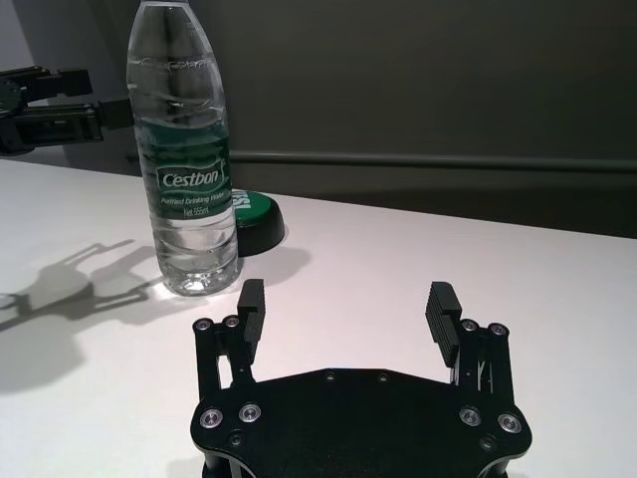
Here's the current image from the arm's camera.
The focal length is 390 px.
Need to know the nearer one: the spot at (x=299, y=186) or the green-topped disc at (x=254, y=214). green-topped disc at (x=254, y=214)
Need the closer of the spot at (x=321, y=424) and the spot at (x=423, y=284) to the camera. spot at (x=321, y=424)
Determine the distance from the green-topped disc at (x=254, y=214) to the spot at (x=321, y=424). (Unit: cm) 28.4
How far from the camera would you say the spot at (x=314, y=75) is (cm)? 81.6
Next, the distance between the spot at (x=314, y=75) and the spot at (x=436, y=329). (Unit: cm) 76.7
